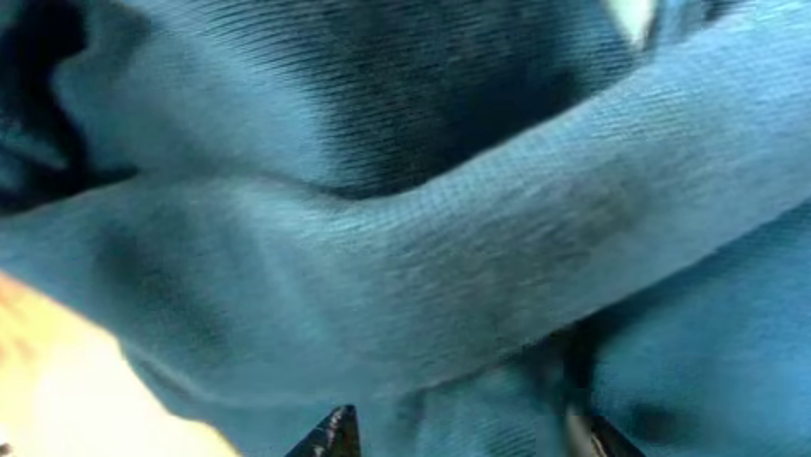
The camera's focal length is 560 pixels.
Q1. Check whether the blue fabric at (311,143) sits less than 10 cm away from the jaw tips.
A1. Yes

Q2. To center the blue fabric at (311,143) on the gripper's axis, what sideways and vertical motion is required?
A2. Left: 2.5 cm, then up: 4.7 cm

